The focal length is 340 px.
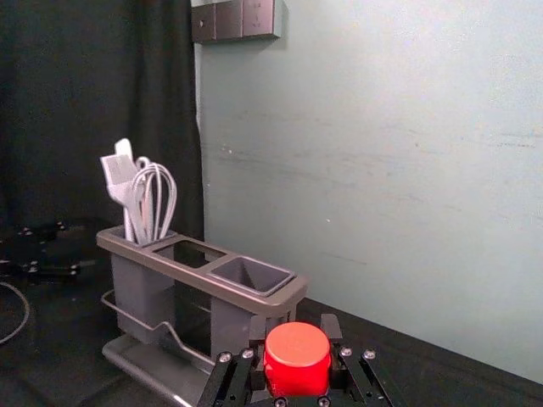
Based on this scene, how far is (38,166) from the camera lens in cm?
77.9

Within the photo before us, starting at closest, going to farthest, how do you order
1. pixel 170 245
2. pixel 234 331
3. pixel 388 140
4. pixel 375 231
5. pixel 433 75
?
pixel 234 331 → pixel 170 245 → pixel 433 75 → pixel 388 140 → pixel 375 231

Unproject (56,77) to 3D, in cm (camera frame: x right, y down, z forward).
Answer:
(-48.6, -28.8, 75.0)

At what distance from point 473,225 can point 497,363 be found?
0.299 m

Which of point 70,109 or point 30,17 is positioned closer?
point 30,17

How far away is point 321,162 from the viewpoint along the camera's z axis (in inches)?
32.11

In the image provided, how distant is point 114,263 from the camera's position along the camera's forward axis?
0.371 meters

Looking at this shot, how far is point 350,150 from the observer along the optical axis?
0.770 metres

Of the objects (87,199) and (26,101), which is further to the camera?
(87,199)

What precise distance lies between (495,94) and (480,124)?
5.5cm

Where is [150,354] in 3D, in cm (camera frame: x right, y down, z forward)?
(-14.7, 18.3, 40.6)

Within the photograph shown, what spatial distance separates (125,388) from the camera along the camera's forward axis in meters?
0.366

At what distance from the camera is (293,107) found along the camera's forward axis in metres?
0.824

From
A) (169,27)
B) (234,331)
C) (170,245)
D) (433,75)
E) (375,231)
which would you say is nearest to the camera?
(234,331)

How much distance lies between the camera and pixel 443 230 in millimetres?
697

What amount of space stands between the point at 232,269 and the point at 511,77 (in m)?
0.605

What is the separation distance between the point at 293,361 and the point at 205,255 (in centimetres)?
23.6

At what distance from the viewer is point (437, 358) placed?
437 millimetres

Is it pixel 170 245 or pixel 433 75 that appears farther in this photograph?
pixel 433 75

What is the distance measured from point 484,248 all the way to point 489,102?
28.4 centimetres

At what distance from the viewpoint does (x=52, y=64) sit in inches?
29.05

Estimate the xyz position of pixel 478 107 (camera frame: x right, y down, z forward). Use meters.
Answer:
(0.388, -0.182, 0.620)

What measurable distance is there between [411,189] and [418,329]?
13.00 inches
